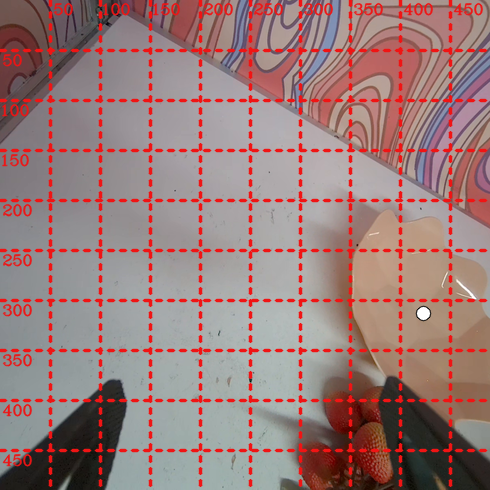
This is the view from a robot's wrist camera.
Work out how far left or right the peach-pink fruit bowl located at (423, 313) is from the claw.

right by 264 millimeters

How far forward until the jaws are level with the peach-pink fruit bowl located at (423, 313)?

254 millimeters

